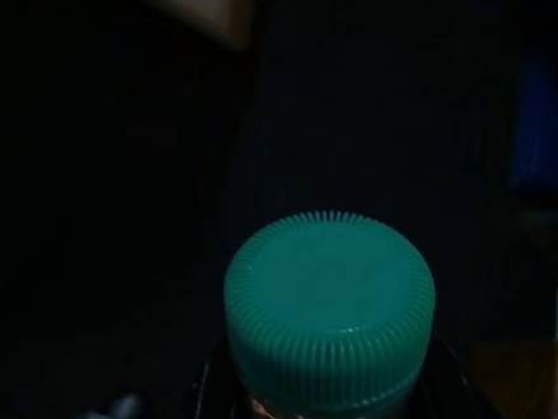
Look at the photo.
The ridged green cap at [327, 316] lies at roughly 66 mm from the camera.
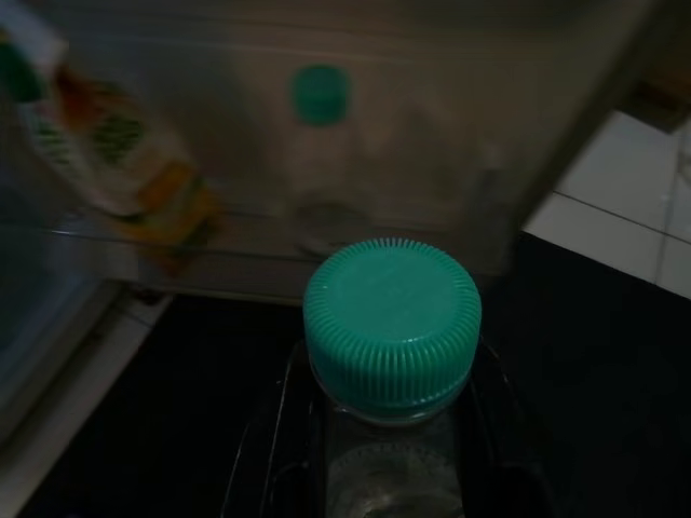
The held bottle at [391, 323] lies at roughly 68 mm from the camera.
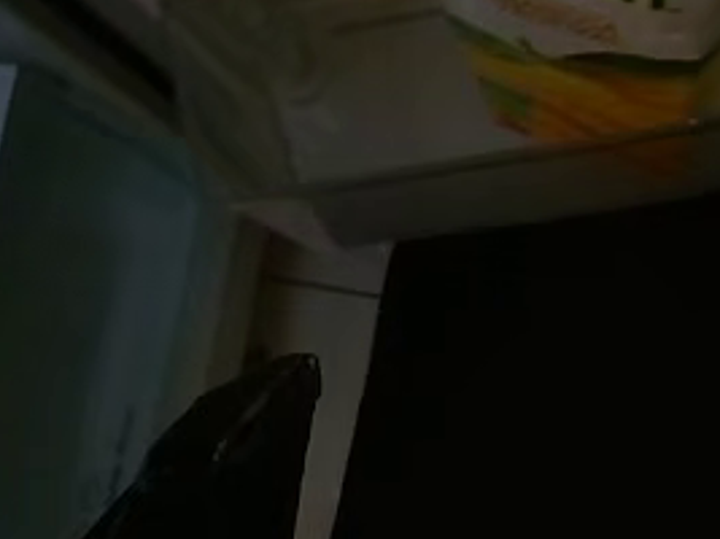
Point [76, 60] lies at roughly 424 mm from the camera.
